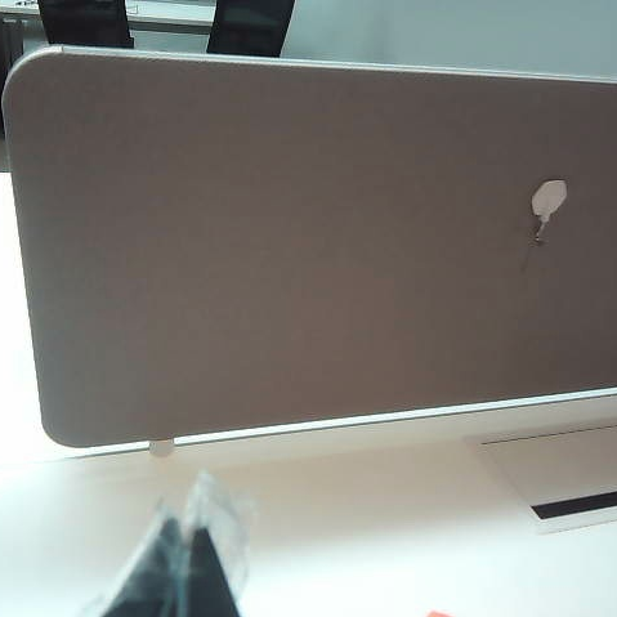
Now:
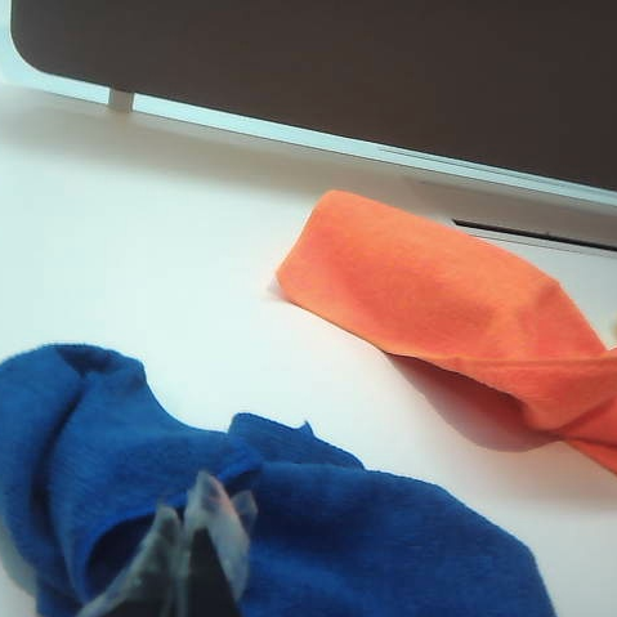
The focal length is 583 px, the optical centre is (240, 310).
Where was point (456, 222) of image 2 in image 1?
[537, 510]
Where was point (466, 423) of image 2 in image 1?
out of view
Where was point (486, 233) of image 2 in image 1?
[572, 520]
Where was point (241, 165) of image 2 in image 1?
[301, 501]
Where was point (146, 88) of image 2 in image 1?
[184, 433]
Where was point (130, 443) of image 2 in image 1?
out of view
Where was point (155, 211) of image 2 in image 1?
out of view
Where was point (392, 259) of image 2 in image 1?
out of view
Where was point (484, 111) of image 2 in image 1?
[537, 356]
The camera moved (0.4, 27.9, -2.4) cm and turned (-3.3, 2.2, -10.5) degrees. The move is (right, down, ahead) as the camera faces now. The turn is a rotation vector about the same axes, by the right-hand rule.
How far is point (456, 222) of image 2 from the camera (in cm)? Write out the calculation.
In image 1: (537, 510)
Lens distortion: small
Corrected for the turn = (537, 510) rotated by (3.3, -2.2, 10.5) degrees = (467, 517)
Disparity in y = 517 − 222 = 295 px
Pixels from centre = 517 − 310 = 207 px
Depth = (focal length × move down − pixels from centre × move ahead) ÷ disparity = (583 × 27.9 − 207 × (-2.4)) ÷ 295 = (16265.7 − (-496.8)) ÷ 295 = 16762.5 ÷ 295 = 56.8 cm
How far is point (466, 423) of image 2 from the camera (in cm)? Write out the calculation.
In image 1: out of view, so can't triangulate
Depth ≈ 33.6 cm
